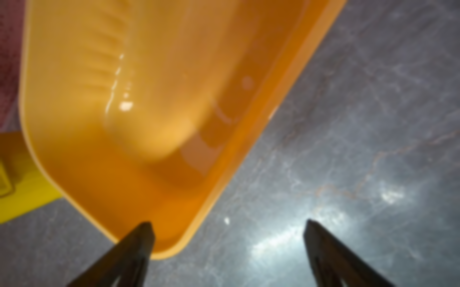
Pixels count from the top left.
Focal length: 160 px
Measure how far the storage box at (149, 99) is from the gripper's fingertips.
about 14.0 centimetres
